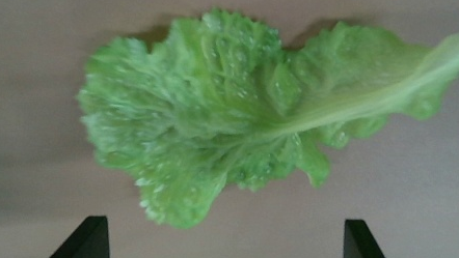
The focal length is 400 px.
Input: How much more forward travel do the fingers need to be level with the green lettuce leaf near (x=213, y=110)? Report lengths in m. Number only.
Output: 0.026
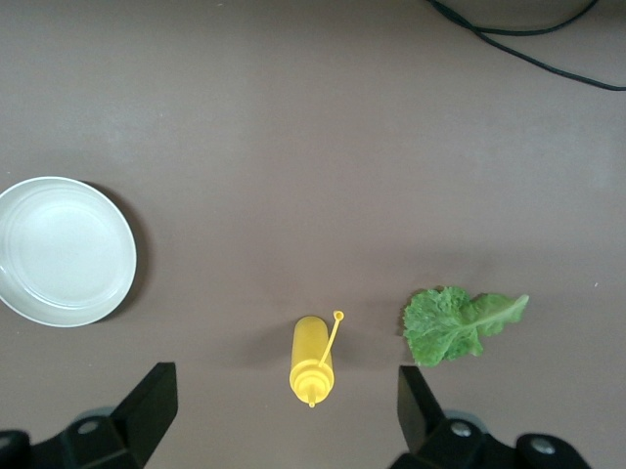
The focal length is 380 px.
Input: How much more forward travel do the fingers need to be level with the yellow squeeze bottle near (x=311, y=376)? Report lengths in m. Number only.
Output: 0.220
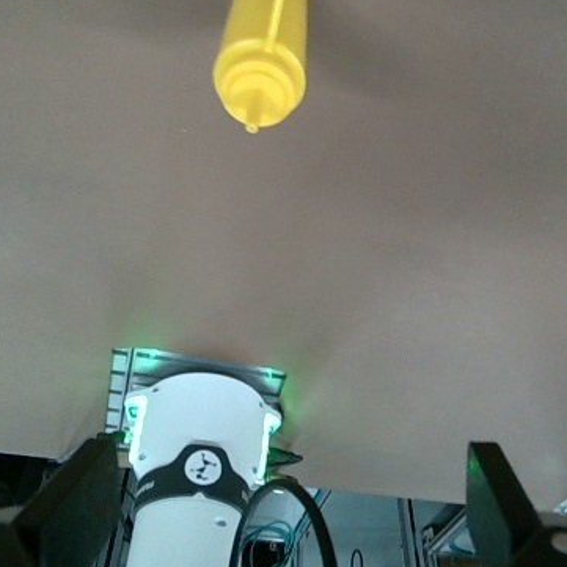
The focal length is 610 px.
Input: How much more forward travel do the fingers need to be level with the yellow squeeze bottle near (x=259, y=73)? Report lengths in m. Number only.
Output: 0.157
